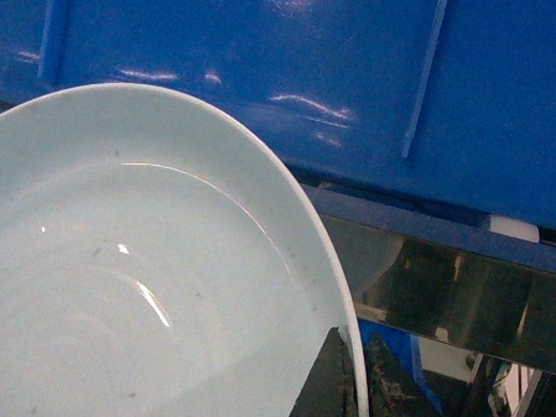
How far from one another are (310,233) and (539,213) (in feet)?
0.428

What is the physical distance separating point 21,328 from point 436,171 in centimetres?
15.3

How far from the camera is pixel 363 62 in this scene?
199 millimetres

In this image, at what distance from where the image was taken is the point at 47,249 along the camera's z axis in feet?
0.499

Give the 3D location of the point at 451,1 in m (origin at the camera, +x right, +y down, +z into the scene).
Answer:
(0.066, -0.079, 0.189)

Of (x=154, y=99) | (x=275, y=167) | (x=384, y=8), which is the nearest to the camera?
(x=275, y=167)

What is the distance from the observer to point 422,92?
0.192m

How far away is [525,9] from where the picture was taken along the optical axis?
0.605ft

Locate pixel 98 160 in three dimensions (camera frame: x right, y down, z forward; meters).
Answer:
(-0.053, -0.014, 0.151)

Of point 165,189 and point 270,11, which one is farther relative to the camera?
point 270,11

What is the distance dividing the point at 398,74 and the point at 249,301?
0.120 m

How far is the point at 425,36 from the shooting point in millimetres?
193

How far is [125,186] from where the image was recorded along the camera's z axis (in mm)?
147

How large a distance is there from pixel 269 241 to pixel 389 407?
56mm

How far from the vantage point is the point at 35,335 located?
141 millimetres

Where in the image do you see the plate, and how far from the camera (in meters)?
(100,333), 0.133 meters

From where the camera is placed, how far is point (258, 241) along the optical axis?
12.4 centimetres

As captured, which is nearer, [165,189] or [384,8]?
[165,189]
